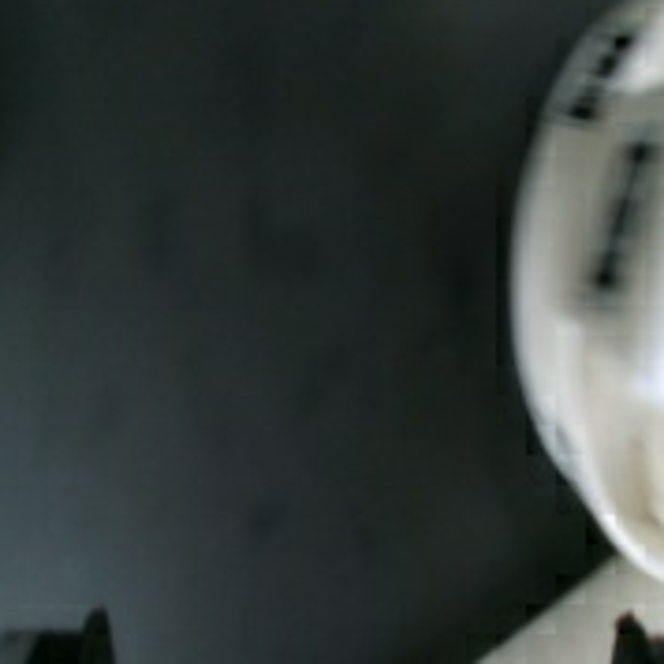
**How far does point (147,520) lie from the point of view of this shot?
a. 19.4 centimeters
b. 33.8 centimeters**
a.

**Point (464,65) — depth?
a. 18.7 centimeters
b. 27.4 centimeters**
a.

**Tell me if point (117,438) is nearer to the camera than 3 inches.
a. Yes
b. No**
b.

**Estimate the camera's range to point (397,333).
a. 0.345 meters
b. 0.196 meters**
b.

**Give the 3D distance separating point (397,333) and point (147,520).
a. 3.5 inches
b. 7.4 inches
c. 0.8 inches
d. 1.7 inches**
a.

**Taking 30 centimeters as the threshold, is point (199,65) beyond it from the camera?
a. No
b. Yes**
a.

